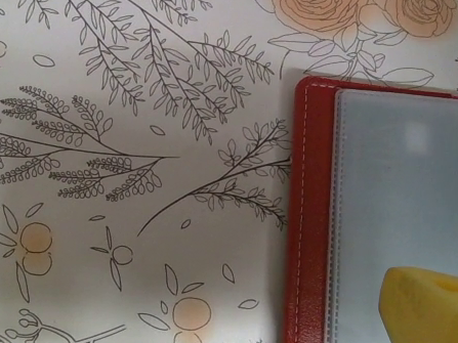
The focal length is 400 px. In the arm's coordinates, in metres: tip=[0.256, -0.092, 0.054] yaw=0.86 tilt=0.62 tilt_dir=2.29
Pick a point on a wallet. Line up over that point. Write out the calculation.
Wallet: pixel (398, 166)
Spot straight below the gripper: (172, 263)
Offset right in the image ≈ 0.077 m
Offset up in the image ≈ 0.031 m
Image right, in the arm's axes = (cos(yaw), sin(yaw)) = (cos(0.86), sin(0.86)) = (0.652, 0.758)
Image up, in the arm's axes = (-sin(yaw), cos(yaw)) = (-0.758, 0.652)
Move = offset right * image right + offset up * image up = 0.077 * (0.652, 0.758) + 0.031 * (-0.758, 0.652) = (0.027, 0.079) m
Target = tip + move = (0.256, -0.092) + (0.027, 0.079) = (0.283, -0.013) m
Distance to move = sqrt(0.027^2 + 0.079^2) = 0.083 m
Lined up before the move (within 0.02 m)? 0.083 >= 0.02, so no
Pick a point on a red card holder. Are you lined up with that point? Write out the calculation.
Red card holder: pixel (304, 328)
Spot straight below the gripper: (172, 263)
Offset right in the image ≈ 0.042 m
Offset up in the image ≈ -0.021 m
Image right, in the arm's axes = (cos(yaw), sin(yaw)) = (cos(0.86), sin(0.86)) = (0.652, 0.758)
Image up, in the arm's axes = (-sin(yaw), cos(yaw)) = (-0.758, 0.652)
Move = offset right * image right + offset up * image up = 0.042 * (0.652, 0.758) + (-0.021) * (-0.758, 0.652) = (0.043, 0.018) m
Target = tip + move = (0.256, -0.092) + (0.043, 0.018) = (0.299, -0.074) m
Distance to move = sqrt(0.043^2 + 0.018^2) = 0.047 m
Lined up (within 0.02 m)? 0.047 >= 0.02, so no
